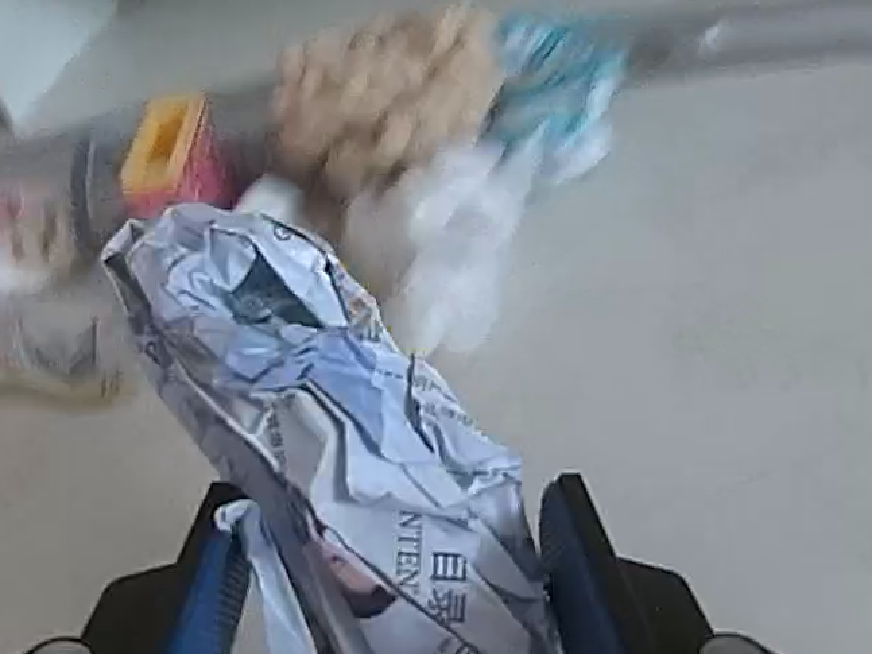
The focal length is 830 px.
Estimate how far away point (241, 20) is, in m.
0.408
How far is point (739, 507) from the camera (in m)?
0.152
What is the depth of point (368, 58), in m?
0.211
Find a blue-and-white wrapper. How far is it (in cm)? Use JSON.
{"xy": [410, 634], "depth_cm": 9.6}
